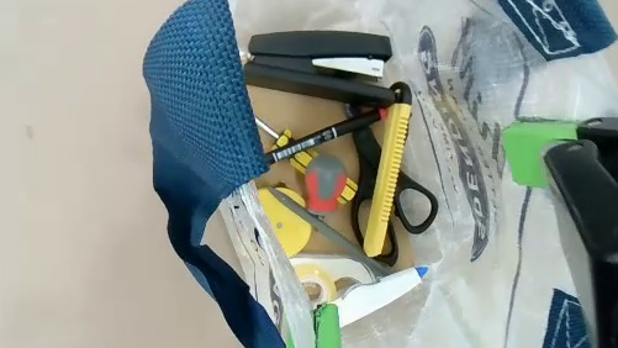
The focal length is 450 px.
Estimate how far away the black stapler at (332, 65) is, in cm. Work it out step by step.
Actual size ≈ 11.3 cm
Opposite edges: (248, 56), (383, 71)
Size in pixels = sqrt((383 - 248)^2 + (71 - 56)^2) = 136 px
Distance from the camera = focal length * actual size / size in pixels = 450 * 11.3 / 136 = 37.4 cm
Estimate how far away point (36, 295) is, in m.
0.359
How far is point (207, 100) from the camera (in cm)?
10.4
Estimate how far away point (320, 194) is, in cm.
37.4
